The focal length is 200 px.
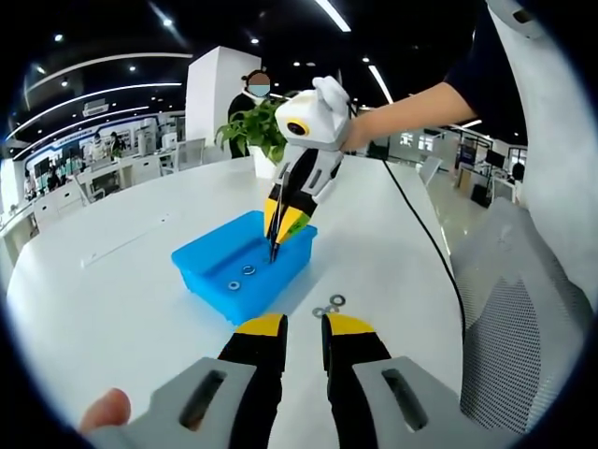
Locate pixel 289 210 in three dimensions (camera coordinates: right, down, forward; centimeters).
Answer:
(-1.7, -1.7, 23.4)

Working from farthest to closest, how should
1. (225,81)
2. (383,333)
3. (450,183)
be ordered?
(450,183)
(225,81)
(383,333)

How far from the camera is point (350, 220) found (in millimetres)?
440

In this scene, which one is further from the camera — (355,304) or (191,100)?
(191,100)

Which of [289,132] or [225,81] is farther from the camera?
[225,81]

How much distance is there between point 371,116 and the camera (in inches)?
9.70

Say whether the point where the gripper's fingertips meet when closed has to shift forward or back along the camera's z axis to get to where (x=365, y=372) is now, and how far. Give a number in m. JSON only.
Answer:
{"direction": "back", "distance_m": 0.063}

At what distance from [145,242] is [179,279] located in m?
0.161

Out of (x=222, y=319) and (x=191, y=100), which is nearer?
(x=222, y=319)

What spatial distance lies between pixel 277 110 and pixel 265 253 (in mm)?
208

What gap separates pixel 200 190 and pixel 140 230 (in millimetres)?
292

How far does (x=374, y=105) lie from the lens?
14.678 feet

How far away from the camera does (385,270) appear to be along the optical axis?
281 mm

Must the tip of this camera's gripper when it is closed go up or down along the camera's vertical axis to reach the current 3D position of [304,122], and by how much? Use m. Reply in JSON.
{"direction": "up", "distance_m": 0.168}

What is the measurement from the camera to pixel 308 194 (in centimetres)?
23.0

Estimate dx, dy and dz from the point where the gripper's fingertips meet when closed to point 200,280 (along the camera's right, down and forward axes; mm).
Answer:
(-106, -4, 58)

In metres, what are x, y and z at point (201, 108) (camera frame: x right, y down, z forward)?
(-1.745, -2.012, 2.621)

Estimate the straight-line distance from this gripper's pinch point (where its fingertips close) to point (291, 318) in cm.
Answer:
9.8

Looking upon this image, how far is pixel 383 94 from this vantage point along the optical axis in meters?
4.192

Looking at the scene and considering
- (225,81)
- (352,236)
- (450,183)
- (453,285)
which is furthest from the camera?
(450,183)

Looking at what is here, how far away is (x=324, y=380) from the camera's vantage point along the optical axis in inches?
5.35

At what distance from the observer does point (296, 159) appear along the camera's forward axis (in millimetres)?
252

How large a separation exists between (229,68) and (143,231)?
3478 millimetres

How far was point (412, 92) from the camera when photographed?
12.033 feet

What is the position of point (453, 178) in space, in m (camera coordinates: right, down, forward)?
(4.385, -1.381, 4.420)

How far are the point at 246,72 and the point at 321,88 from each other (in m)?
3.784

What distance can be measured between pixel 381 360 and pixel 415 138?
6.178 m
